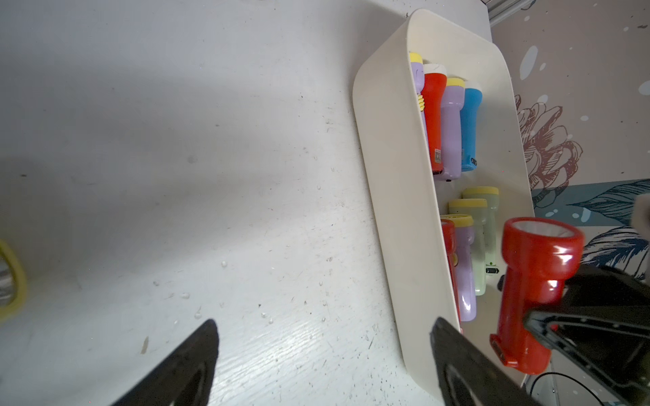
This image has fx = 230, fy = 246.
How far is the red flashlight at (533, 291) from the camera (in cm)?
17.9
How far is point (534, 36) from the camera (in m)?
0.521
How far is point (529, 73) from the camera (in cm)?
53.4
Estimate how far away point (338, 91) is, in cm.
23.5
